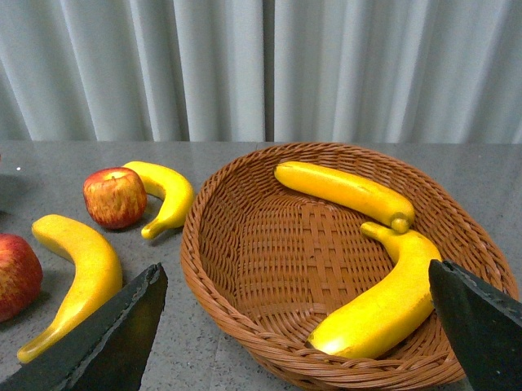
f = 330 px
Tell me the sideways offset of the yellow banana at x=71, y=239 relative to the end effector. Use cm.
left: 20.0 cm
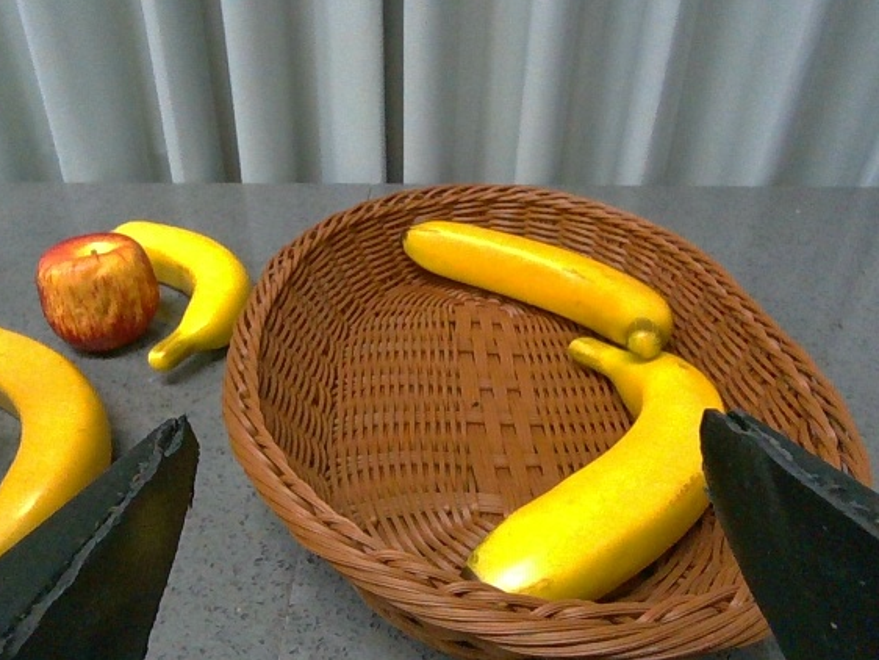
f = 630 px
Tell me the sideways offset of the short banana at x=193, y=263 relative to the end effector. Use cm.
left: 13.6 cm
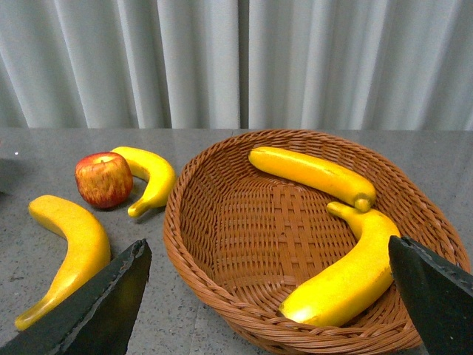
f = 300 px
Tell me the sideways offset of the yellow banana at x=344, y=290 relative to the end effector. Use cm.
right: 7.2 cm
